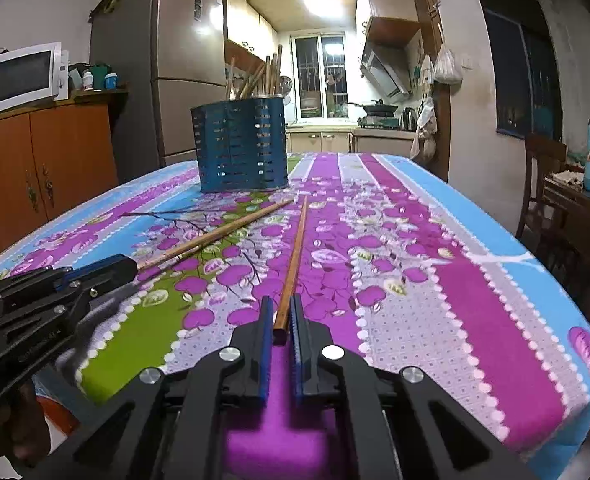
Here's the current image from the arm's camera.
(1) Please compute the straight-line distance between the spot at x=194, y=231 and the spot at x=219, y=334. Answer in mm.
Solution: Approx. 154 mm.
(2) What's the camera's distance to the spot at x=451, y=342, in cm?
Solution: Approx. 11 cm.
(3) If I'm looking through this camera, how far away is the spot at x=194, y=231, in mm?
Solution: Approx. 252 mm.
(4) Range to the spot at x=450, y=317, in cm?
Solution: Approx. 12 cm.
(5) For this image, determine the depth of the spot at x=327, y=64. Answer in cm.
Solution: Approx. 304 cm.
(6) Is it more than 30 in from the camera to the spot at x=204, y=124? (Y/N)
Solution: N.
